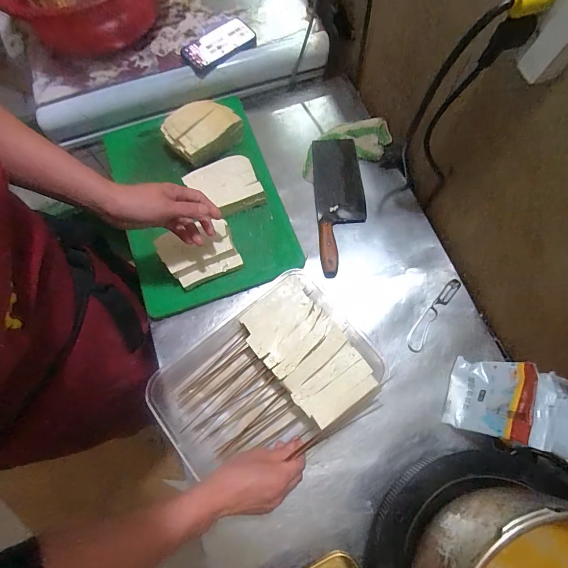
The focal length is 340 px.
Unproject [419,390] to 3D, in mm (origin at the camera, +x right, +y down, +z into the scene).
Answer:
(251, 198, 623)

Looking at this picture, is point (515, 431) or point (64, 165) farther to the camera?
point (515, 431)

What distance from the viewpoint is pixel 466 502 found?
0.415 meters

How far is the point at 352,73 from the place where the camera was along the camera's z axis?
2.764 feet

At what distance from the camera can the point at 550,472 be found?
1.637 feet

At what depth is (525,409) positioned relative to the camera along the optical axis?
0.513m

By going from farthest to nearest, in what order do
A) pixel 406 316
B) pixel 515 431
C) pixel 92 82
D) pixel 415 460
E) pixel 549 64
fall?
1. pixel 92 82
2. pixel 406 316
3. pixel 415 460
4. pixel 515 431
5. pixel 549 64

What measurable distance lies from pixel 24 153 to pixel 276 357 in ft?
1.444

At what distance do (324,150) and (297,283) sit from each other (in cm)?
34.7

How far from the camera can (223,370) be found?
0.634 metres

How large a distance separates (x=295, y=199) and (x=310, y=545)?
656 mm

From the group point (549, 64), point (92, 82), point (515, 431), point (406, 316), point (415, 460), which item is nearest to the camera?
point (549, 64)

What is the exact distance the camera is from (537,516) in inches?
12.46

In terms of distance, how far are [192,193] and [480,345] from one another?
23.10 inches

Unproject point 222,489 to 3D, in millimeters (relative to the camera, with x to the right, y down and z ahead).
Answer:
(-79, 262, 429)

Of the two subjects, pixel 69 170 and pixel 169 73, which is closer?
pixel 69 170

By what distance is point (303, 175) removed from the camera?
78.1 centimetres

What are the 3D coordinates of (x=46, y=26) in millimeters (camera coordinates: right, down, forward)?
(-489, -532, 694)

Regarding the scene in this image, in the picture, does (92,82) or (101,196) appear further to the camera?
(92,82)

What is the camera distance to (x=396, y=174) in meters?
0.767

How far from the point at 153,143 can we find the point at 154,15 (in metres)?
0.284

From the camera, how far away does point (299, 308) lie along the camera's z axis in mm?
593

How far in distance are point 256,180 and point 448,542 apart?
0.651 metres
